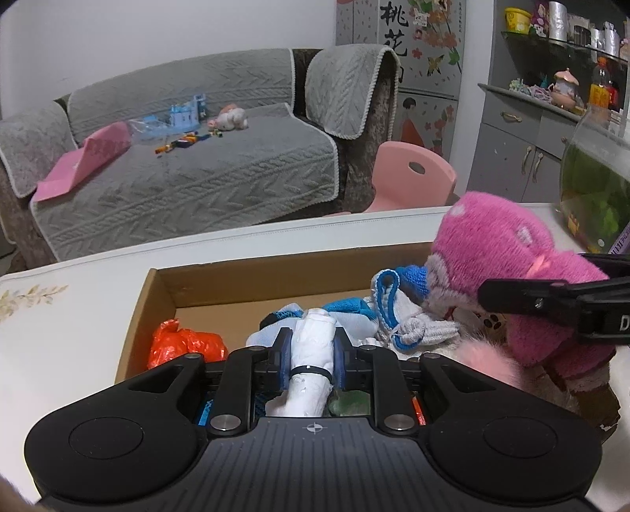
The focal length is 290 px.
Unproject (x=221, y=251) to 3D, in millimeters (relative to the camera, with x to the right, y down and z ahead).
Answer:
(-104, -18, 322)

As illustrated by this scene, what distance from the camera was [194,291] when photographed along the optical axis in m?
0.237

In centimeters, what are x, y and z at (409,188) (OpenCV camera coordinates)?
(25.5, -20.8, 73.3)

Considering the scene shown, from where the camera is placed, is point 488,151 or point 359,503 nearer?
point 359,503

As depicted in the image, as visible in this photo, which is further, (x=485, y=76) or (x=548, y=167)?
(x=485, y=76)

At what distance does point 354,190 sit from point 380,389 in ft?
3.427

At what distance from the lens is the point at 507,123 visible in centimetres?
92.7

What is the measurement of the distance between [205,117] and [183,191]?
1.725 ft

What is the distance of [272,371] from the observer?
93 millimetres

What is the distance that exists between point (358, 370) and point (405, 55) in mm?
1313

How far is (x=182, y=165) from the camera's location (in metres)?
0.833

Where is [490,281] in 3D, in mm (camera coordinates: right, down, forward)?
(95, 7, 138)

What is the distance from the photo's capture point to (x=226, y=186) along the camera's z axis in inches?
35.26

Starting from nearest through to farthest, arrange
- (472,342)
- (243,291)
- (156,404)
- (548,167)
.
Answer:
(156,404), (472,342), (243,291), (548,167)

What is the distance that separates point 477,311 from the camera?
155 millimetres

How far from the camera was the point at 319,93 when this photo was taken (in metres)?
1.014

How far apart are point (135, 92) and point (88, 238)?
74.6cm

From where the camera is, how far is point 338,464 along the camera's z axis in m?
0.047

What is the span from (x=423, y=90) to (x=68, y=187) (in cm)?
145.2

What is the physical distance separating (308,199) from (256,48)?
92.9 cm

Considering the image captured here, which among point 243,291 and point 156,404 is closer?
point 156,404

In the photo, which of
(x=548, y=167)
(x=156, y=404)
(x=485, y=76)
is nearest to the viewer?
(x=156, y=404)

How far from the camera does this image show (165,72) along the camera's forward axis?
1021mm
